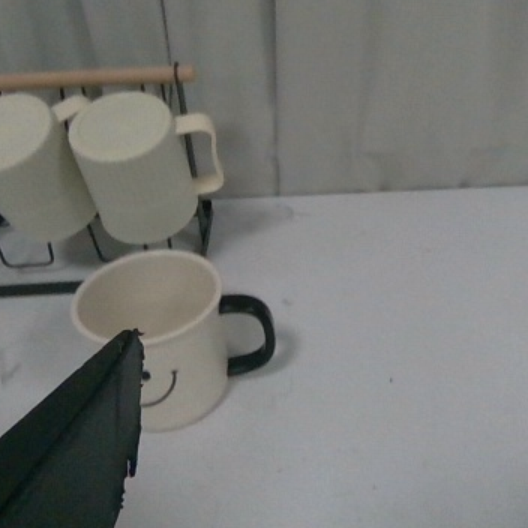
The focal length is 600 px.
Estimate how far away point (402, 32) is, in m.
0.537
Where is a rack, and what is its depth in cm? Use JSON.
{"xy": [170, 78], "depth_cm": 48.0}
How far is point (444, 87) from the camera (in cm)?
57.3
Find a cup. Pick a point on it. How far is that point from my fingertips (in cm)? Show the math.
Where the fingertips would meet: pixel (359, 333), depth ≈ 10.0 cm
Cup: pixel (159, 293), depth ≈ 42.6 cm
Ahead = object depth − fingertip depth = 42.6 − 10.0 = 32.6 cm
Right of the fingertips ≈ -11.7 cm
Down from the fingertips ≈ 4.5 cm
Distance = √(ahead² + right² + down²) = √(32.6² + (-11.7)² + 4.5²) = 34.9 cm
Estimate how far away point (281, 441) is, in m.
0.386
